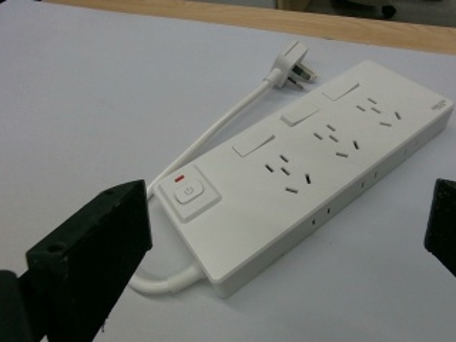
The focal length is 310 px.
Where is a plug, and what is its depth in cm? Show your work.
Location: (295, 73)
Endpoints: (291, 43), (295, 84)
Size in pixels = sqrt((295 - 291)**2 + (84 - 43)**2) = 41 px
Real size ~ 3.7 cm
Distance = focal length * real size / size in pixels = 310 * 3.7 / 41 = 28.0 cm
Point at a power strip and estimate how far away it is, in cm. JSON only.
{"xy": [247, 200], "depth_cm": 19.3}
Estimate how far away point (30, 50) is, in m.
0.405
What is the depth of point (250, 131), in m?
0.229
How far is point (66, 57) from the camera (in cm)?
38.4
